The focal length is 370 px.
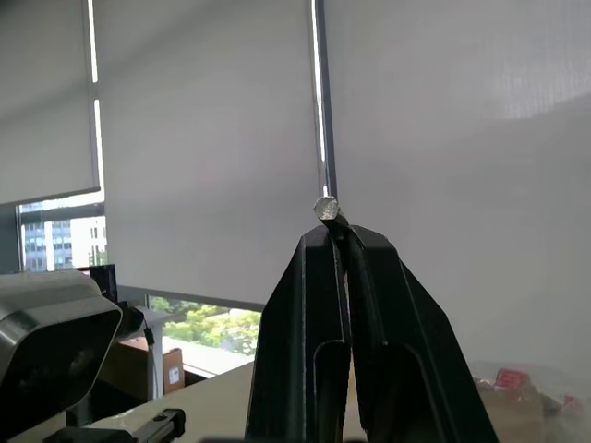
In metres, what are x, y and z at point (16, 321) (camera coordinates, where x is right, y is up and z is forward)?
(-0.078, -0.029, 0.103)

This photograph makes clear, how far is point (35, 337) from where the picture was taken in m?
0.104

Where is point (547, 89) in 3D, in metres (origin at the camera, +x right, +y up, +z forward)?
(0.418, 0.212, 0.584)

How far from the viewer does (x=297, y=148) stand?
873 mm

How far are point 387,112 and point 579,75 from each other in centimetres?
31.4

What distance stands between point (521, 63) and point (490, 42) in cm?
6.4

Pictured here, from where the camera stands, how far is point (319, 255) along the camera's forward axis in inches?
3.01

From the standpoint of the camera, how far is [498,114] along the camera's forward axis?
0.628 metres

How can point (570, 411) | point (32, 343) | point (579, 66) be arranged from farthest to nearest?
point (579, 66)
point (570, 411)
point (32, 343)

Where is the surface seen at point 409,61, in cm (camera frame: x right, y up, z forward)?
(23.6, 31.5, 71.4)

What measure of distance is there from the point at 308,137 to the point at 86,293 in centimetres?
76.7

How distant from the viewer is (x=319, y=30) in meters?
0.815

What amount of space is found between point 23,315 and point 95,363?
44 mm

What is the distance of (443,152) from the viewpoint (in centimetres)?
68.9

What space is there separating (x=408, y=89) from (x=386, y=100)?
48 millimetres

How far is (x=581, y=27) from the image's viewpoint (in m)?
0.554

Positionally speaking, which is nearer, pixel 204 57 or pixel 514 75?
pixel 514 75

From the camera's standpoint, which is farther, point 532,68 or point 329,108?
point 329,108

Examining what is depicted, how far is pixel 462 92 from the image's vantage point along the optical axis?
0.660 meters

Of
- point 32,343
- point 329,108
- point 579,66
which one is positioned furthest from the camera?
point 329,108

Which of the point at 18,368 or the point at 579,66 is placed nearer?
the point at 18,368

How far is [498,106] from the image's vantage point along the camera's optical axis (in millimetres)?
627

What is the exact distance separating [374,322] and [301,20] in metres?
0.921
